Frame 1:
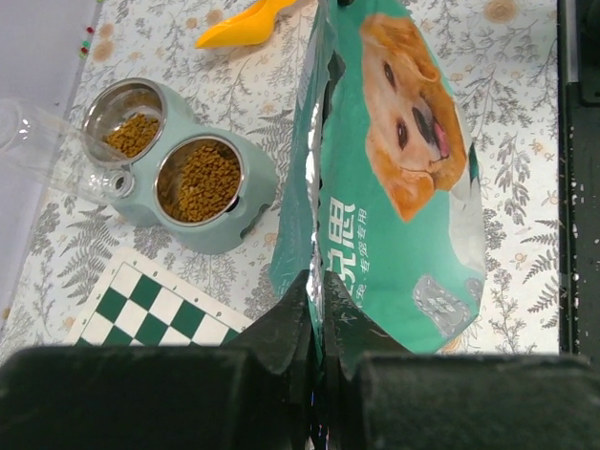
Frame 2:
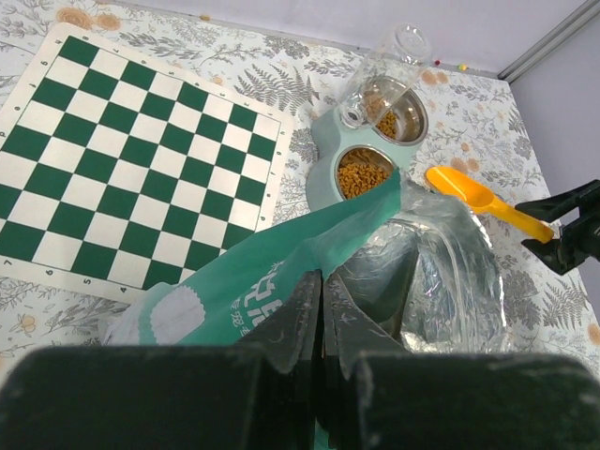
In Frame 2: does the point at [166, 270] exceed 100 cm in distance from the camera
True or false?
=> False
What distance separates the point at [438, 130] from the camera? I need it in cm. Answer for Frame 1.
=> Around 25.2 cm
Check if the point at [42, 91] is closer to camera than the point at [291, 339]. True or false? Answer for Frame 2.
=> False
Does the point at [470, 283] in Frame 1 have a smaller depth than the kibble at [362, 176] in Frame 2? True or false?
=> True
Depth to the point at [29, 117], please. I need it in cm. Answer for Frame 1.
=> Around 39.1 cm
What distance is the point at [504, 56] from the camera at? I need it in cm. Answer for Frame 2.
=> Around 87.6 cm
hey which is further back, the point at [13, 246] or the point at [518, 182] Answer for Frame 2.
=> The point at [518, 182]
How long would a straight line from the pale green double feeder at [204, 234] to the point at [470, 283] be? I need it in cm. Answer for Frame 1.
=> Around 31.9 cm
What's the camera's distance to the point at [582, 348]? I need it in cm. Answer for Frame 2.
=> Around 69.8 cm
